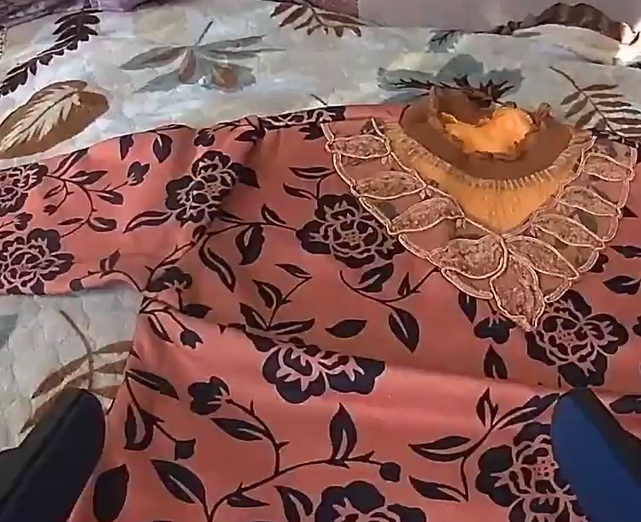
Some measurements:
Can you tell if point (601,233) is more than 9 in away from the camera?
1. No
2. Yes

2

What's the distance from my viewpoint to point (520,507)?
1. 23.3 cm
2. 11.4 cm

1

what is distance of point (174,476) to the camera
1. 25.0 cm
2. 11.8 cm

1

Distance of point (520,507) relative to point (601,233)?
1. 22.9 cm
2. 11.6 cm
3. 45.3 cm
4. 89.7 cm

1

